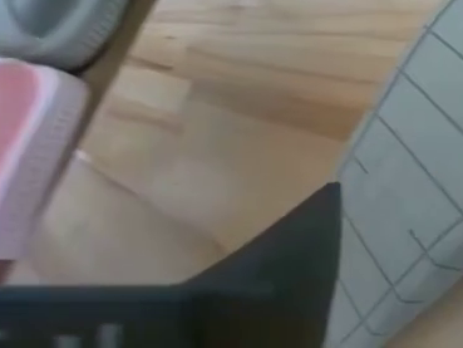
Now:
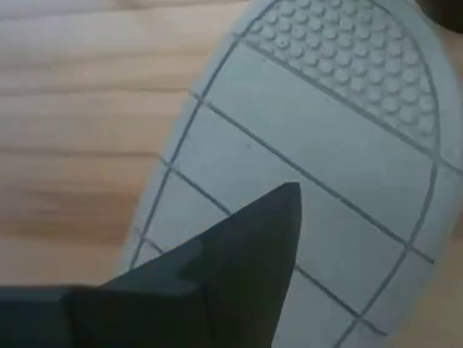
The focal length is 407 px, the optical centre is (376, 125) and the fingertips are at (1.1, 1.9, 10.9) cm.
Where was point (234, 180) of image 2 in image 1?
[443, 83]
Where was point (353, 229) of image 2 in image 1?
out of view
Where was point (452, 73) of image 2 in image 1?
out of view
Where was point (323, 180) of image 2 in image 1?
out of view
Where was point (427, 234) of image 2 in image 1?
out of view
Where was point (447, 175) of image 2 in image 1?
out of view
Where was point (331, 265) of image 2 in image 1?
out of view
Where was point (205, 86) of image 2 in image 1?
[432, 21]
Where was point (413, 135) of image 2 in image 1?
out of view
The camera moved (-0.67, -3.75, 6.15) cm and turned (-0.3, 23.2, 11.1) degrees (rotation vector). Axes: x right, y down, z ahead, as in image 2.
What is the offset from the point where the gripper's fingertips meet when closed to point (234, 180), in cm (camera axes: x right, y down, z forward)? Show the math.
Match in image 1: (443, 83)
Lens distortion: small
Without the rotation = (443, 83) rotated by (0.3, -23.2, -11.1) degrees = (267, 84)
Parallax in y = 84 - 180 = -96 px
Pixels from centre = 84 - 125 = -41 px
Depth = (focal length × move down - pixels from centre × move ahead) / parallax = (407 × (-3.75) - (-41) × 6.15) / (-96) = (-1526.25 - (-252.15)) / (-96) = -1274.1 / (-96) = 13.3 cm
Right of the camera = (x - centre x) × depth / focal length = (234 - 376) × 13.3 / 407 = -4.6 cm
Down from the camera = (y - centre y) × depth / focal length = (180 - 125) × 13.3 / 407 = 1.8 cm
From the fingertips = (right, down, depth) - fingertips = (-4.6, 1.8, 13.3) - (1.1, 1.9, 10.9) = (-5.7, -0.1, 2.4) cm
If I closed now, would that point be between the fingertips? no
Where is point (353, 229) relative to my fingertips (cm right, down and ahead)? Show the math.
Match in image 1: out of view, so can't triangulate
Depth by eye ≈ 11.8 cm
Right of the camera = (x - centre x) × depth / focal length = (353 - 376) × 11.8 / 407 = -0.7 cm
Down from the camera = (y - centre y) × depth / focal length = (229 - 125) × 11.8 / 407 = 3.0 cm
From the fingertips = (right, down, depth) - fingertips = (-0.7, 3.0, 11.8) - (1.1, 1.9, 10.9) = (-1.8, 1.1, 0.9) cm
If I closed now, would that point be between the fingertips? maybe
